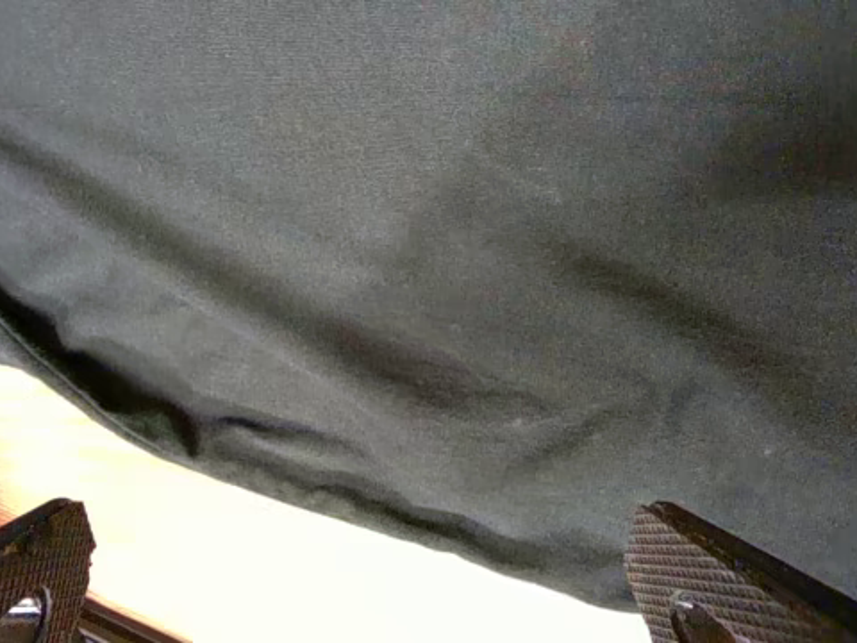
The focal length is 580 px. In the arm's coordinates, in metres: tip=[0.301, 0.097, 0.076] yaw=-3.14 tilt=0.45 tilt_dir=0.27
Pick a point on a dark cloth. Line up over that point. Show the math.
Dark cloth: pixel (465, 265)
Where the gripper would land: (493, 299)
Offset right in the picture ~ -0.009 m
Offset up in the picture ~ 0.008 m
Picture right, in the arm's axes = (cos(yaw), sin(yaw)) = (cos(-3.14), sin(-3.14)) = (-1.000, -0.002)
Picture up, in the arm's axes = (-sin(yaw), cos(yaw)) = (0.002, -1.000)
Move = offset right * picture right + offset up * picture up = -0.009 * (-1.000, -0.002) + 0.008 * (0.002, -1.000) = (0.009, -0.008) m
Goal = tip + move = (0.301, 0.097) + (0.009, -0.008) = (0.310, 0.089) m
Distance to move = sqrt(0.009**2 + (-0.008)**2) = 0.012 m
Lined up before moving (within 0.02 m)? 0.012 < 0.02, so yes
